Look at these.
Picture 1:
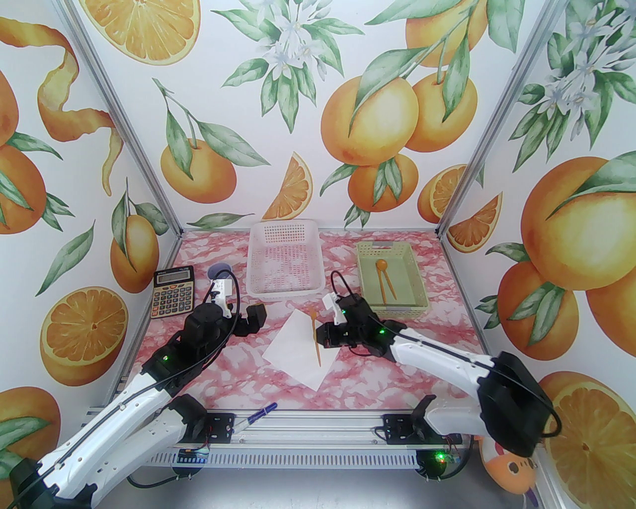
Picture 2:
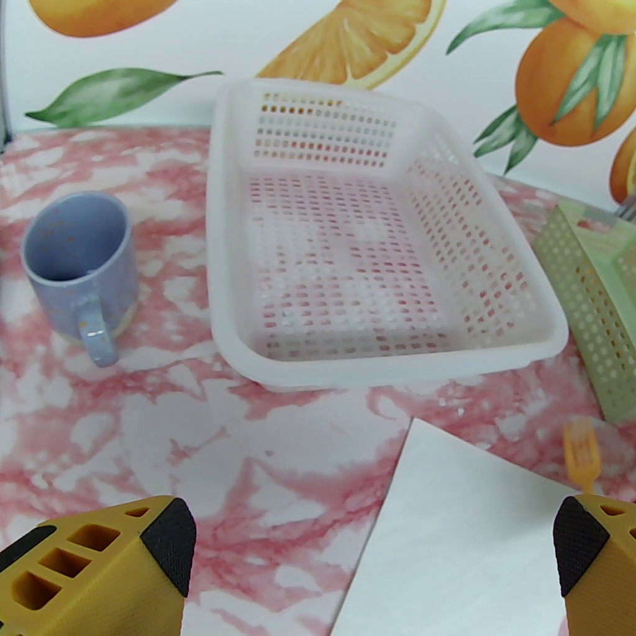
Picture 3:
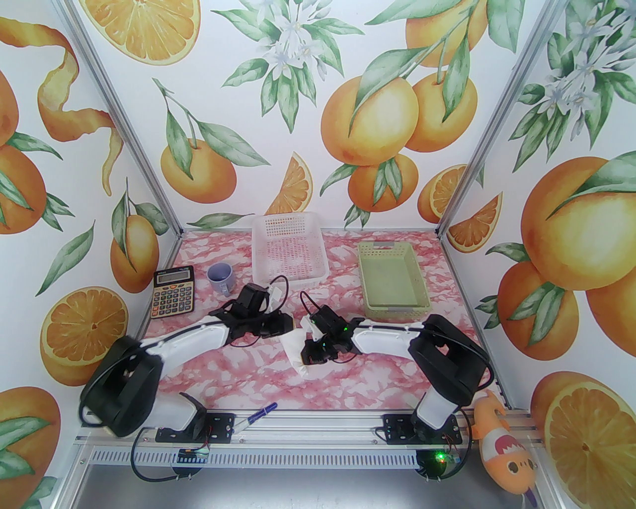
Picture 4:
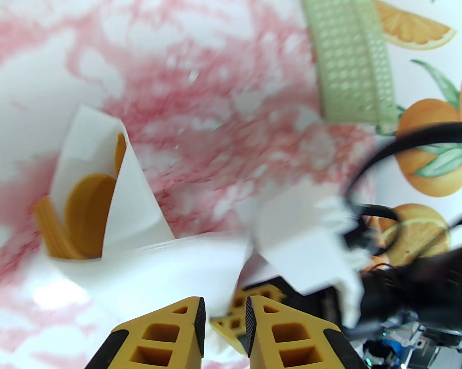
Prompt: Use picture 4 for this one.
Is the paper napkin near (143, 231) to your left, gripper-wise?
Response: Yes.

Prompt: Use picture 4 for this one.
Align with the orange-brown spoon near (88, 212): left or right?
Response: left

